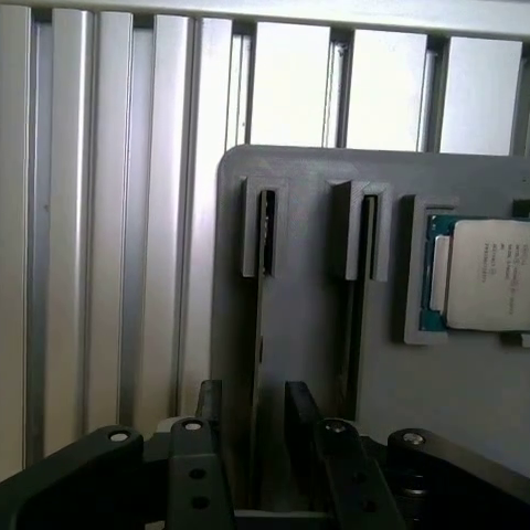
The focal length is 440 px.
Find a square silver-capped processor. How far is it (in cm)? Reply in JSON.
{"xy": [498, 254], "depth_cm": 16.2}
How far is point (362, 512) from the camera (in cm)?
7.2
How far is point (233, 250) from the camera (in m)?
0.18
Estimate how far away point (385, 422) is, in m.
0.18
